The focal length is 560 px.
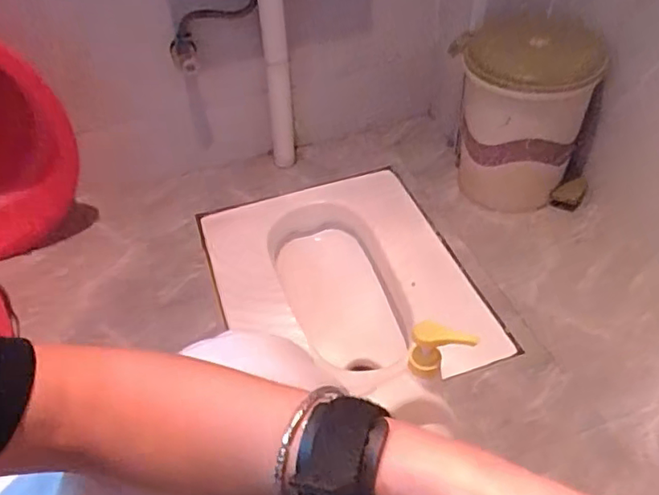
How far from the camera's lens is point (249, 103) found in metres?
1.19

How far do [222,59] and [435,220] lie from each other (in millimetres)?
529

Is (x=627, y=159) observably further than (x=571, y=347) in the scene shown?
Yes

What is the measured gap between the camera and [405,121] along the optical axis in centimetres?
133.6

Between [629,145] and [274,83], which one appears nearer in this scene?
[629,145]

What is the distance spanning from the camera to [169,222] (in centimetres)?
115.3

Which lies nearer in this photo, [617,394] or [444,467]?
[444,467]

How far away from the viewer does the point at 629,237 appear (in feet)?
3.39

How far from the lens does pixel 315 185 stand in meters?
1.26

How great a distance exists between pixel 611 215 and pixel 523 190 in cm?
16.7

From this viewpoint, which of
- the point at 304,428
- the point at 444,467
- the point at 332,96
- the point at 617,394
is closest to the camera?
the point at 444,467

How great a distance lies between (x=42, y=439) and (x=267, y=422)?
10.8cm

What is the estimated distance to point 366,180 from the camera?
124.1 centimetres

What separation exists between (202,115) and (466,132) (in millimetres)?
552

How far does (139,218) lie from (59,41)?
0.37m

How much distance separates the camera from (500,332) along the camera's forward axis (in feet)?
3.12

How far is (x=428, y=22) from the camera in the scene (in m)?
1.21

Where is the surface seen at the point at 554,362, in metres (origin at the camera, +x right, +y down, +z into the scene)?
(0.363, 0.185, 0.915)

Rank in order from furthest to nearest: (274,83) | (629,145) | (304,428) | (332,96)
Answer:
(332,96), (274,83), (629,145), (304,428)

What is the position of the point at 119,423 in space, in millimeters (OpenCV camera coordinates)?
(-100, 84, 267)

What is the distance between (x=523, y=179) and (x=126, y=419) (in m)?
0.99

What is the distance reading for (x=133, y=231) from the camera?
1.16 metres

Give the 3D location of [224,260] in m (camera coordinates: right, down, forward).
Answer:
(-0.213, 0.027, 1.139)
